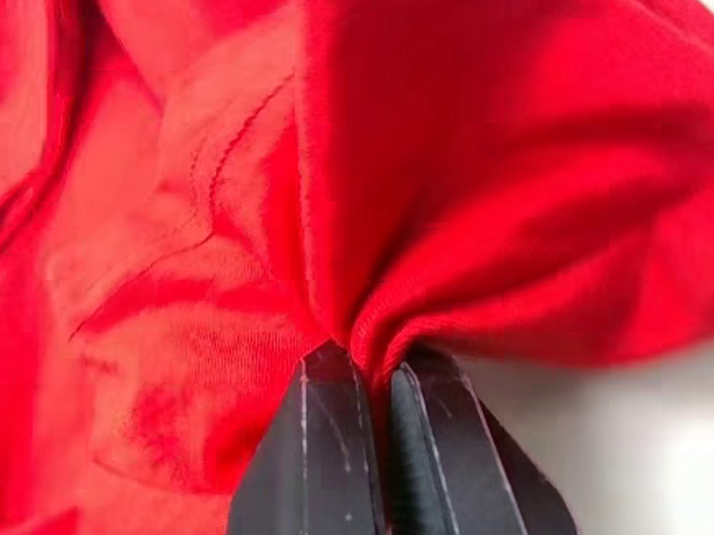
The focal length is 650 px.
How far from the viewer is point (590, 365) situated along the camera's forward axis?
9.9cm

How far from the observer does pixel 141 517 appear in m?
0.11

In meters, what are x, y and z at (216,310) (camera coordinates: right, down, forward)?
(-0.024, 0.007, 0.107)

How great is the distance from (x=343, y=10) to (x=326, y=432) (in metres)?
0.05

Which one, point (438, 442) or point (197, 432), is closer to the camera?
point (438, 442)

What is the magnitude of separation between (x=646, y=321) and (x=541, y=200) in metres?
0.02

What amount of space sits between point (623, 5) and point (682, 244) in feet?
0.11

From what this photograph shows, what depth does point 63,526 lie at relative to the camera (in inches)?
5.17

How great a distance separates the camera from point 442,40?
82 millimetres

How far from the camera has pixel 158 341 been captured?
0.11 m

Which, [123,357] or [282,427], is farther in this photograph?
[123,357]

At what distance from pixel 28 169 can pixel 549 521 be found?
16.9 cm

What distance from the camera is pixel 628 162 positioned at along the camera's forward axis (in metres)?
0.09

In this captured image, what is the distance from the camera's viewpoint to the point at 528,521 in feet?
0.20

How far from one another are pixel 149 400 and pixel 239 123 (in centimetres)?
4.9

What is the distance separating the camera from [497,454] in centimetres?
7.0

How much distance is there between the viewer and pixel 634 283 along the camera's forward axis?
94 millimetres

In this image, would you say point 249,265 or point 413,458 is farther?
point 249,265

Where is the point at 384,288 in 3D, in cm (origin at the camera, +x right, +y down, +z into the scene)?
(0.3, 0.3, 8.7)

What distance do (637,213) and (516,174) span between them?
17mm

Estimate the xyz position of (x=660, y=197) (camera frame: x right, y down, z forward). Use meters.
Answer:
(0.041, -0.009, 0.091)
